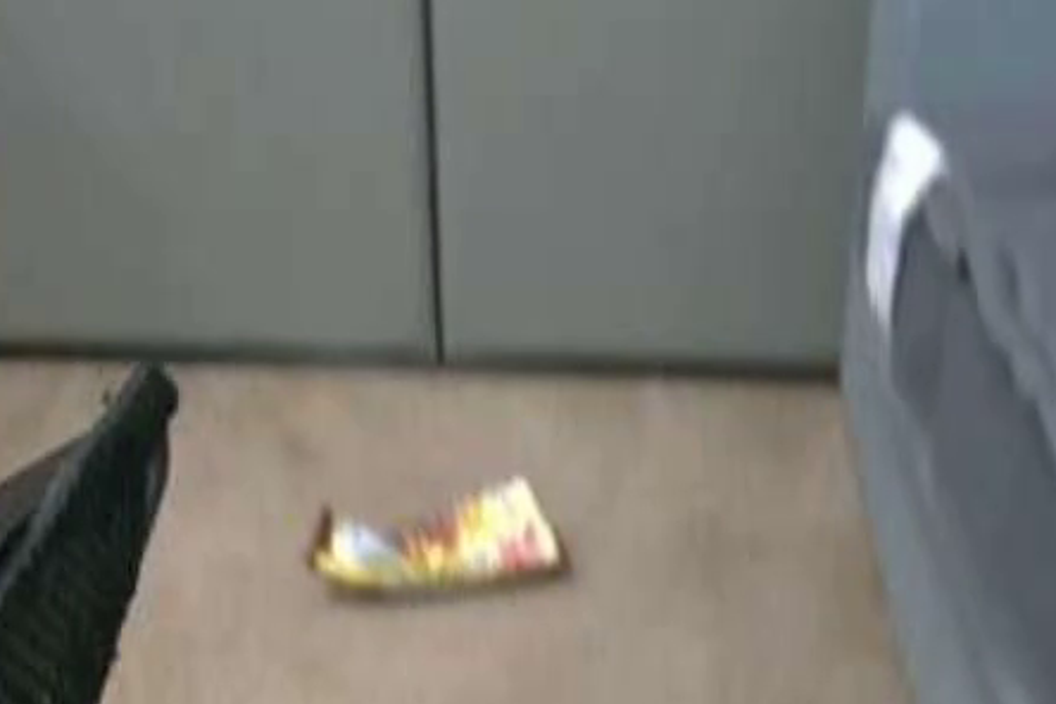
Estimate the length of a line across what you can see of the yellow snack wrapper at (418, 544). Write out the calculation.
True size ≈ 19.0 cm
Opposite edges: (309, 560), (552, 525)
Size in pixels = sqrt((552 - 309)^2 + (560 - 525)^2) = 246 px
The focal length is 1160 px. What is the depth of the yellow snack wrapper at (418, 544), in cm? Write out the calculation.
Depth = focal length * true size / size in pixels = 1160 * 19.0 / 246 = 89.6 cm
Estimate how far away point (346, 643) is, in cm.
85.8
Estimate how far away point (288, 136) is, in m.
1.11
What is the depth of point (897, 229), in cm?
67.7
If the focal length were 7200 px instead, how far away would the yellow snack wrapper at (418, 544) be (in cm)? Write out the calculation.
Depth = focal length * true size / size in pixels = 7200 * 19.0 / 246 = 556.1 cm
